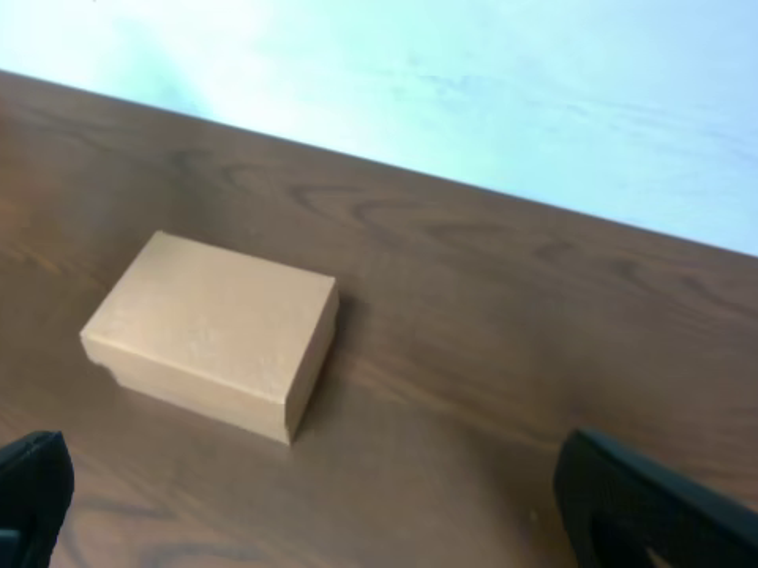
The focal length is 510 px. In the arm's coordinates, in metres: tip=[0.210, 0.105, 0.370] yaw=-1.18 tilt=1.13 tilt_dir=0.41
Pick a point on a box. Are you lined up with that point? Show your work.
Box: at (210, 328)
Going straight down, the gripper lands: below the picture
Gap right in the picture: about -0.100 m
Gap up in the picture: about 0.226 m
Picture right, in the arm's axes = (cos(yaw), sin(yaw)) = (cos(-1.18), sin(-1.18)) = (0.381, -0.925)
Picture up, in the arm's axes = (-sin(yaw), cos(yaw)) = (0.925, 0.381)
Move = gap right * picture right + gap up * picture up = -0.100 * (0.381, -0.925) + 0.226 * (0.925, 0.381) = (0.171, 0.179) m
New position = tip + move = (0.210, 0.105) + (0.171, 0.179) = (0.381, 0.284) m
Distance to move = sqrt(0.171^2 + 0.179^2) = 0.248 m
Lined up (within 0.02 m)? 0.248 >= 0.02, so no
